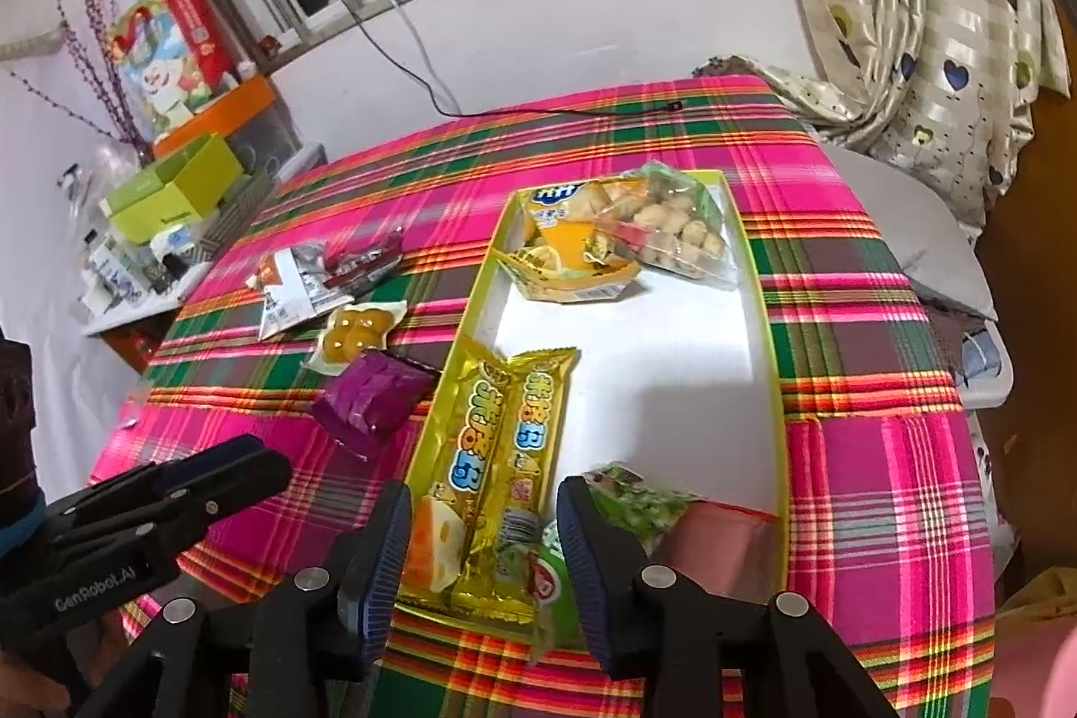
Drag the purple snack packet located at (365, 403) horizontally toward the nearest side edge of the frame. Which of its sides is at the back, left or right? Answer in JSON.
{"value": "right"}
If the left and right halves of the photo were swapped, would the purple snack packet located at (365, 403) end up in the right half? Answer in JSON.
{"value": "yes"}
